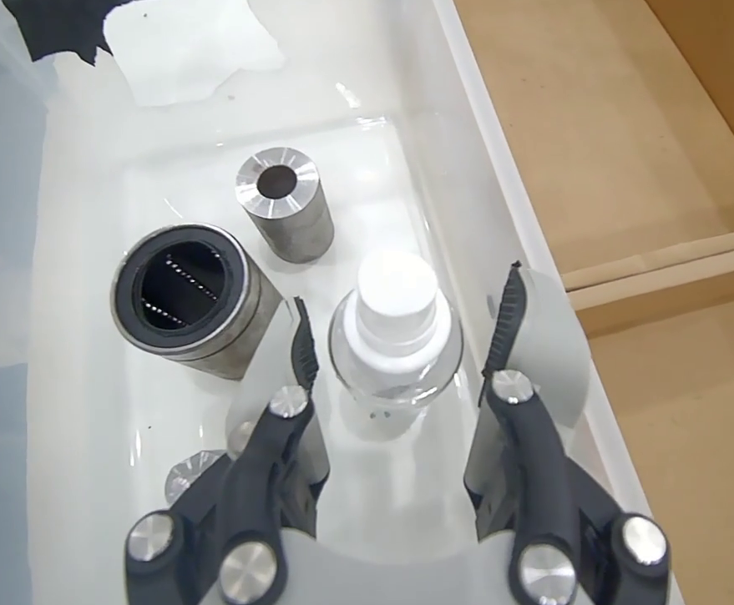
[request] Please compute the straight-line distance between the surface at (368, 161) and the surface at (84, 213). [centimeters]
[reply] Roughly 16.6 centimeters.
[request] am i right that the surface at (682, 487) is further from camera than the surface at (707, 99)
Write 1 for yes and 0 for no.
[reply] 0
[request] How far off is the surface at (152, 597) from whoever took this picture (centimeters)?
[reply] Roughly 6.3 centimeters.
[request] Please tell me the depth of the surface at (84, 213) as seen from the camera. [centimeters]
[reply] Roughly 24.2 centimeters.
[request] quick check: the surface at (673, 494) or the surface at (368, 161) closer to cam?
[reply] The surface at (673, 494).
